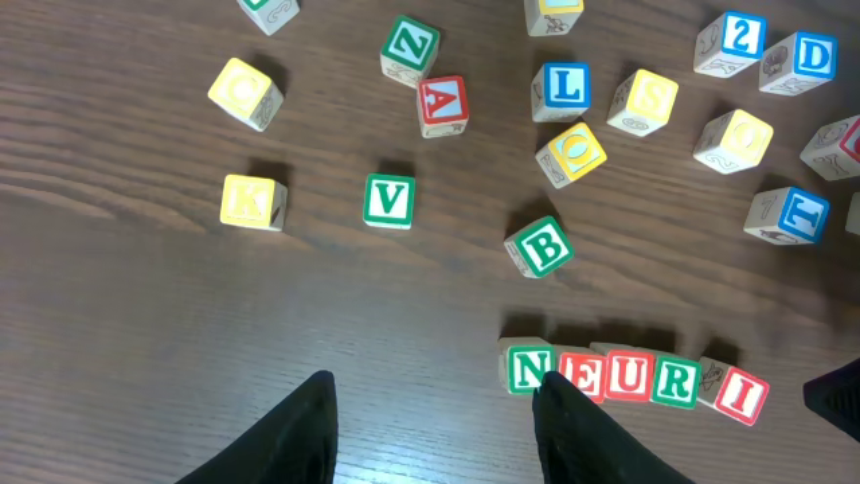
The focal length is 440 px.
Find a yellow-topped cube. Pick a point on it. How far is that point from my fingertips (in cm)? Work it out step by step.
Where the fingertips would meet: at (428, 397), depth ≈ 9.5 cm
Yellow-topped cube: at (243, 92), depth ≈ 26.8 cm
Forward = object depth - fingertip depth = 26.8 - 9.5 = 17.3 cm
Right of the fingertips ≈ -11.6 cm
Down from the fingertips ≈ -12.7 cm
Distance = √(forward² + right² + down²) = √(17.3² + (-11.6)² + (-12.7)²) = 24.4 cm
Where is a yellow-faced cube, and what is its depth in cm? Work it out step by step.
Pixel: (640, 112)
Edge pixels: (632, 133), (653, 74)
Apparent size = √((653 - 632)² + (133 - 74)²) = 63 px
Actual size ≈ 4.0 cm
Distance = focal length × actual size / apparent size = 440 × 4.0 / 63 = 27.9 cm
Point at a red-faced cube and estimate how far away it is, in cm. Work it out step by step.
Pixel: (444, 102)
Edge pixels: (439, 78), (446, 135)
Apparent size = √((446 - 439)² + (135 - 78)²) = 57 px
Actual size ≈ 3.6 cm
Distance = focal length × actual size / apparent size = 440 × 3.6 / 57 = 27.8 cm
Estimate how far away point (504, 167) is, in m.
0.306
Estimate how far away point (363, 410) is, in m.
0.292
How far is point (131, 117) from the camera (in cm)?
29.2
